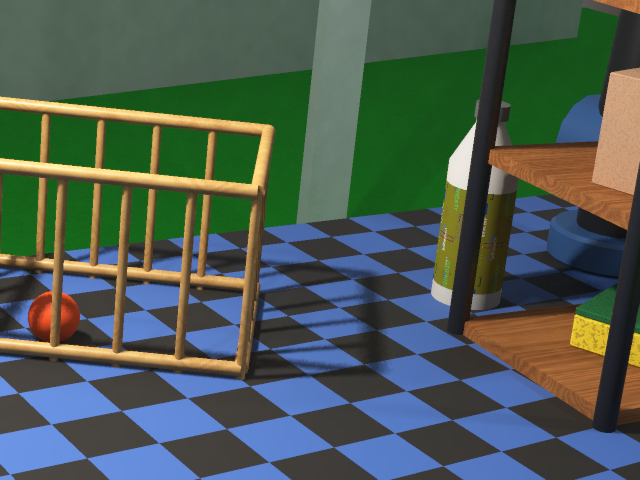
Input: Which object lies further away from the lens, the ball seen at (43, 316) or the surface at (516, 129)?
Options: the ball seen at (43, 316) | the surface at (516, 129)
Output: the surface at (516, 129)
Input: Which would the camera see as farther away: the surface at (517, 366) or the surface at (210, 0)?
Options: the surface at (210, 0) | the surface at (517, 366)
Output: the surface at (210, 0)
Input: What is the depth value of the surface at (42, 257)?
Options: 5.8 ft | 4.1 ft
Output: 4.1 ft
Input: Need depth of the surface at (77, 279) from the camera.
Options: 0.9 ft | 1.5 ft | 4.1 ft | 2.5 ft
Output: 4.1 ft
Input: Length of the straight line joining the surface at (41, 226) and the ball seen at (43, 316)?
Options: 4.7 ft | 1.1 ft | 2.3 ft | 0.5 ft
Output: 0.5 ft
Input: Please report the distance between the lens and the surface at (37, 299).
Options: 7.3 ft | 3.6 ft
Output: 3.6 ft
